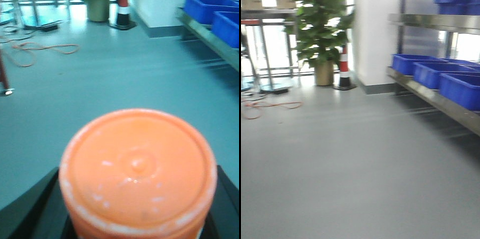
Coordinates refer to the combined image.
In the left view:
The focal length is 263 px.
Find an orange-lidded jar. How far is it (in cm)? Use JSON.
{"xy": [138, 173], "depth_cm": 9.2}
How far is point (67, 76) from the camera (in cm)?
203.1
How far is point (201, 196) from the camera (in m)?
0.085
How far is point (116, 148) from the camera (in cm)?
9.9
